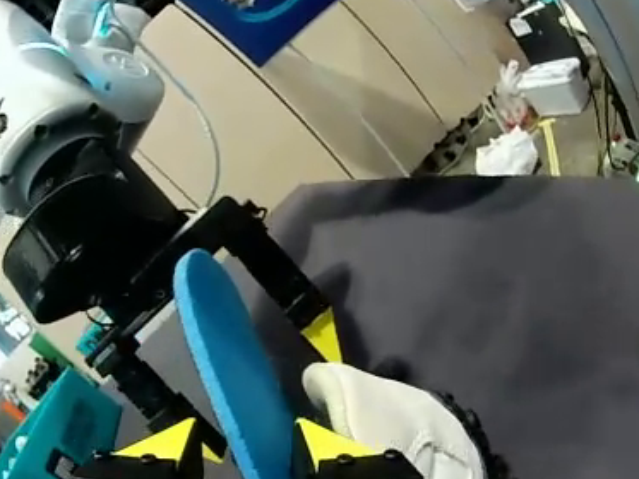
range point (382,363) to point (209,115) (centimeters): 194.9
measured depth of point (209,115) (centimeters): 191.8
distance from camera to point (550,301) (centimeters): 20.4
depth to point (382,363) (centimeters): 27.2
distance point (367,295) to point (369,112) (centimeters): 206.9
